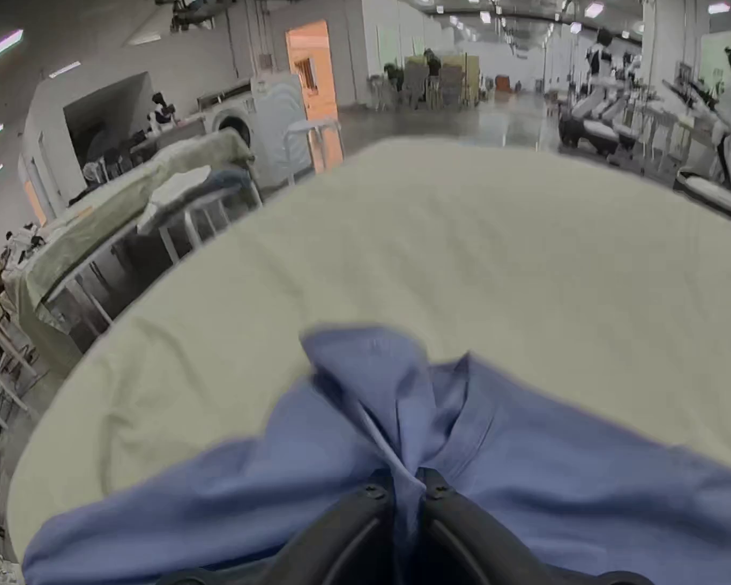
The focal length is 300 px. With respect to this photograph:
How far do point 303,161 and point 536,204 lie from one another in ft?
7.714

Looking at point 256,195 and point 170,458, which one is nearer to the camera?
point 170,458

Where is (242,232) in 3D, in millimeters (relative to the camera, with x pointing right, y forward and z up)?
(-188, 442, 95)

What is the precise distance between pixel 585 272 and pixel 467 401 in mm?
222

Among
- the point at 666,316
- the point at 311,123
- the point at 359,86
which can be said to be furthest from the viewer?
the point at 359,86

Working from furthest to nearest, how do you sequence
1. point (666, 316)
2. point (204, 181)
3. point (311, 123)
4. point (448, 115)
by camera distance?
point (448, 115), point (311, 123), point (204, 181), point (666, 316)

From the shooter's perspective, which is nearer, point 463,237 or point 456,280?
point 456,280

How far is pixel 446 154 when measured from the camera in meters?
0.651

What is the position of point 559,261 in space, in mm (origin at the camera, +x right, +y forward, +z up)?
(200, 274, 39)

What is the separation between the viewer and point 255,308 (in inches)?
11.10

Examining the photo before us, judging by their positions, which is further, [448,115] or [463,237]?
[448,115]

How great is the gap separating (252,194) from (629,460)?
1.070m

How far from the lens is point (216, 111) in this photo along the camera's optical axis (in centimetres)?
191.5

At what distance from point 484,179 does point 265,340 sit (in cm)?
44.6

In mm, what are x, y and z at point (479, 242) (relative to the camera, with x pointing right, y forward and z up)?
(123, 316, 58)

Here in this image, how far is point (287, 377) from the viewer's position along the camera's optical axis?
0.211 meters

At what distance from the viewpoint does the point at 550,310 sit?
8.72 inches

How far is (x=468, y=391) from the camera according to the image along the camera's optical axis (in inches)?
5.75

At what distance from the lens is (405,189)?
1.555ft

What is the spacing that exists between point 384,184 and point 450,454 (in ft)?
1.525

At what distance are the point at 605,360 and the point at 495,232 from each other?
19.9cm

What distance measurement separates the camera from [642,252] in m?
0.276

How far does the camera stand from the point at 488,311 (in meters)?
0.232
